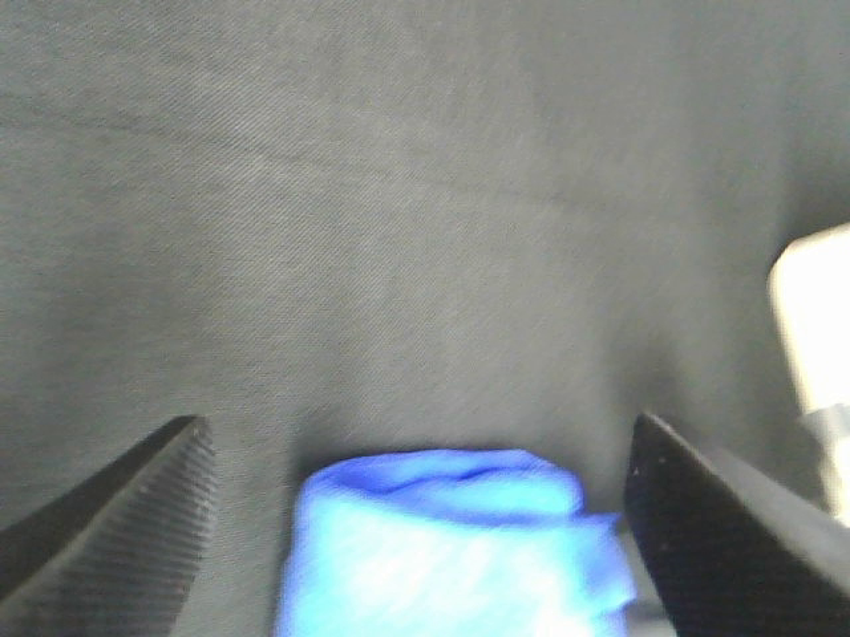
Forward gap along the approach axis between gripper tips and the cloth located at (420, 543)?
Something like 123 mm.
